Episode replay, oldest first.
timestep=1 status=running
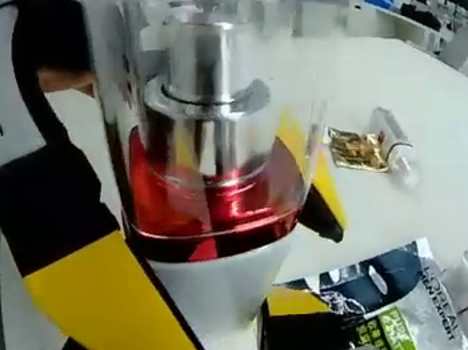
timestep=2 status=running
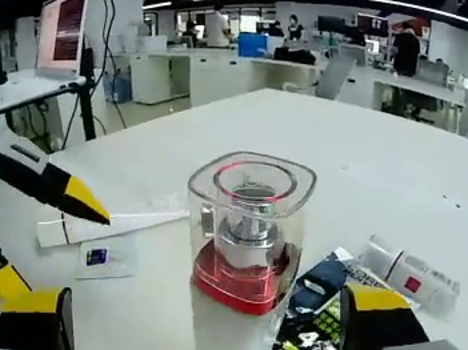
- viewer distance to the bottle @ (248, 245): 9.2 centimetres
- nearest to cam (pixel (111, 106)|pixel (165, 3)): Pixel (111, 106)
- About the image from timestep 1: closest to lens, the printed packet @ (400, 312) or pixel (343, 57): The printed packet @ (400, 312)
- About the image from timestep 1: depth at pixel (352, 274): 17.9 centimetres
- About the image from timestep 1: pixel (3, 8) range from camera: 5.3 centimetres
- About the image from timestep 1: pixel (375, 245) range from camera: 19.9 centimetres
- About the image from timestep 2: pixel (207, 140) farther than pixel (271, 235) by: 49.4 centimetres
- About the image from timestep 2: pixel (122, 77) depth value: 343.0 centimetres
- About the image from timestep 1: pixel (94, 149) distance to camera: 26.2 centimetres
